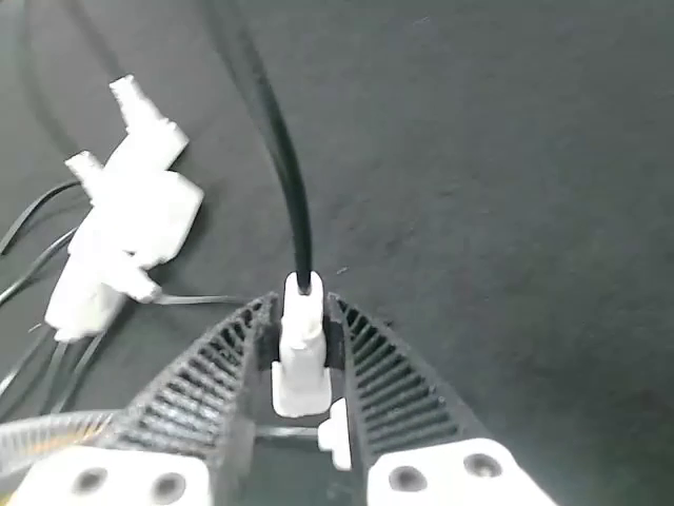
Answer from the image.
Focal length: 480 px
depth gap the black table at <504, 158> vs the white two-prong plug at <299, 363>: 13.2 centimeters
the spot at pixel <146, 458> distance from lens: 7.5 centimeters
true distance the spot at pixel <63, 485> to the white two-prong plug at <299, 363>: 6.3 centimeters
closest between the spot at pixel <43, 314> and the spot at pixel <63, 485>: the spot at pixel <63, 485>
